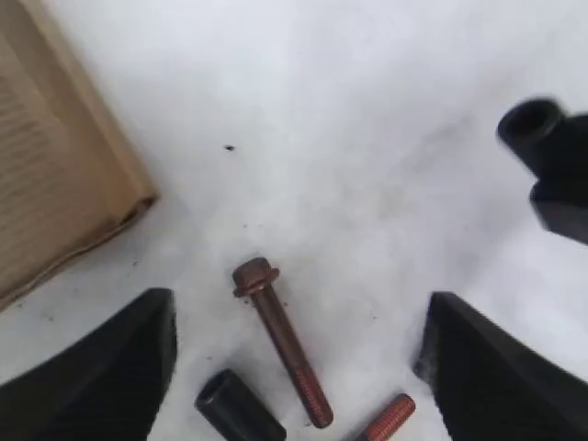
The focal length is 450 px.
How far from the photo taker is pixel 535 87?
0.29 meters

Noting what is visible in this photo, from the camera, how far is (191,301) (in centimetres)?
18.9

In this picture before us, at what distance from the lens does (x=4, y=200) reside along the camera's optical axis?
15.9 cm

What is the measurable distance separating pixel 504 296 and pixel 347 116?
132 mm

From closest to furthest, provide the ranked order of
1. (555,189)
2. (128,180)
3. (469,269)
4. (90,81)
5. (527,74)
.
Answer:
(555,189) < (128,180) < (90,81) < (469,269) < (527,74)

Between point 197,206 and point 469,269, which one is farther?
point 469,269

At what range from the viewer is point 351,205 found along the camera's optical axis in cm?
22.7

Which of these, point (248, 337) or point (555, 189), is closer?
point (555, 189)

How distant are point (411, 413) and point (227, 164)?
141 millimetres

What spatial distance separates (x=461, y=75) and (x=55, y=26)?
0.21m

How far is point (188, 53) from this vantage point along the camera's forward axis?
0.688ft

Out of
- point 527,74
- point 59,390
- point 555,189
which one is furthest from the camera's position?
point 527,74

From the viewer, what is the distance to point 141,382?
9.7cm

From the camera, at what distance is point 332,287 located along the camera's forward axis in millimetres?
214

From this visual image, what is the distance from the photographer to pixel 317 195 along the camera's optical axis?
220 millimetres

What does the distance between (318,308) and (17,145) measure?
140 millimetres

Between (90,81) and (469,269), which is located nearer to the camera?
(90,81)

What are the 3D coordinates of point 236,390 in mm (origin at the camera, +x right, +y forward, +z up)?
(-23, 178, -74)

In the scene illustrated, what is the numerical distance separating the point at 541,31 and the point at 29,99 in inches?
12.15

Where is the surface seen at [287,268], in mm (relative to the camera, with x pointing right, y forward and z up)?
(-4, 207, -31)

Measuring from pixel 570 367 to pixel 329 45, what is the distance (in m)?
0.23

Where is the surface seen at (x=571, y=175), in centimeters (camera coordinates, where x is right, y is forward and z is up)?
(7.5, 12.5, 0.7)

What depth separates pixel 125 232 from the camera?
184 mm
